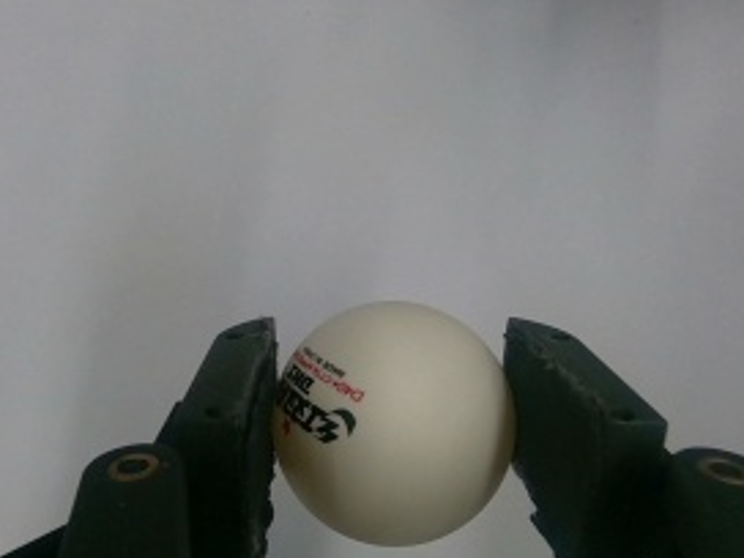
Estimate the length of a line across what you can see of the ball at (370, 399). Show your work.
Actual span ≈ 3.3 cm
Endpoints: (308, 337), (480, 509)
Span in the image = √((480 − 308)² + (509 − 337)²) = 243 px
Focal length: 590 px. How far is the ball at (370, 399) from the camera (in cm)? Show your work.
Distance from the camera = focal length × actual span / span in the image = 590 × 3.3 / 243 = 8.0 cm
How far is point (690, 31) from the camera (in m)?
0.23
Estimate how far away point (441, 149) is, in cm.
23.7
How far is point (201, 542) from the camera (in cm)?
6.9
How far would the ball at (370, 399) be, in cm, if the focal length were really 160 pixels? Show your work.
Distance from the camera = focal length × actual span / span in the image = 160 × 3.3 / 243 = 2.2 cm
